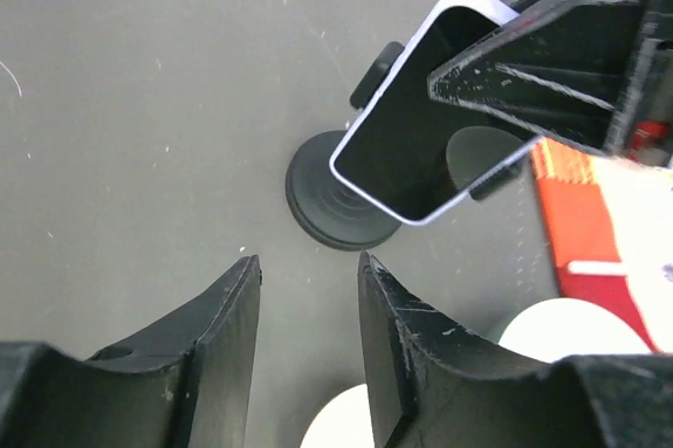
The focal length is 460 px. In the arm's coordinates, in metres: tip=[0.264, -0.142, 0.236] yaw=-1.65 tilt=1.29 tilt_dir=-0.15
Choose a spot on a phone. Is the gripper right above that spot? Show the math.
Phone: at (387, 157)
Going straight down, the gripper lands at: (233, 345)
Gap right in the picture ~ 0.070 m
Gap up in the picture ~ 0.096 m
Picture right, in the arm's axes = (cos(yaw), sin(yaw)) = (cos(-1.65), sin(-1.65)) = (-0.079, -0.997)
Picture up, in the arm's axes = (-sin(yaw), cos(yaw)) = (0.997, -0.079)
Move = gap right * picture right + gap up * picture up = 0.070 * (-0.079, -0.997) + 0.096 * (0.997, -0.079) = (0.090, -0.077) m
New position = tip + move = (0.264, -0.142) + (0.090, -0.077) = (0.354, -0.219) m
Length of the move = sqrt(0.090**2 + (-0.077)**2) = 0.118 m
Lined up (within 0.02 m)? 0.118 >= 0.02, so no
